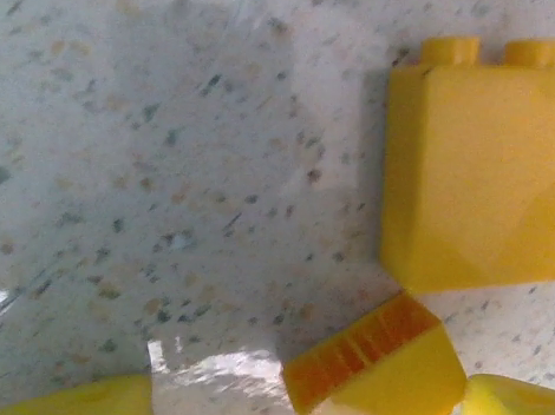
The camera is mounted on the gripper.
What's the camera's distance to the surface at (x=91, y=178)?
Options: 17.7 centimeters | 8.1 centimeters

8.1 centimeters

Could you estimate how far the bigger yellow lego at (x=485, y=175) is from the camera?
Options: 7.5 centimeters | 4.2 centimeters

7.5 centimeters

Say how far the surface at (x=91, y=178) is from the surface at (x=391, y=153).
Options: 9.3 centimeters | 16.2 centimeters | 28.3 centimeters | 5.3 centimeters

5.3 centimeters

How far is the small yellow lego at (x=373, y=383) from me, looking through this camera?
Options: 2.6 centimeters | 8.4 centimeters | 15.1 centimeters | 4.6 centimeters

8.4 centimeters

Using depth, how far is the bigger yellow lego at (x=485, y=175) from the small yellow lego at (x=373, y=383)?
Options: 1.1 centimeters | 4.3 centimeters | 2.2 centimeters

4.3 centimeters

